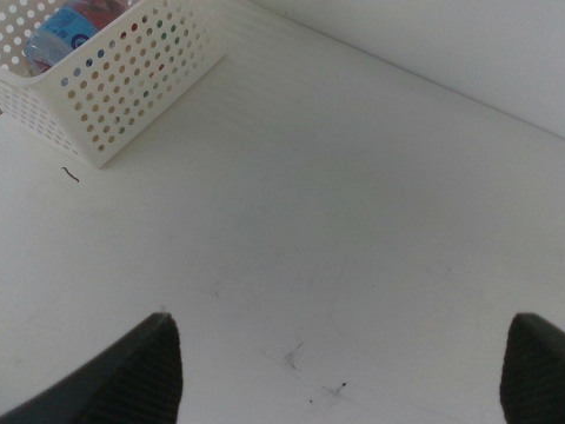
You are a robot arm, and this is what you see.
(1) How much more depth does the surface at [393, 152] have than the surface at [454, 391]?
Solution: ~15.4 cm
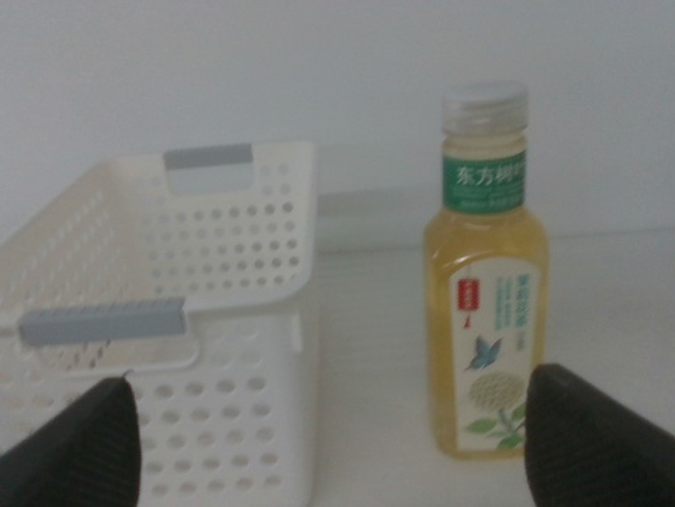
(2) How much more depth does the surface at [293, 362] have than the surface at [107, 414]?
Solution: ~19.6 cm
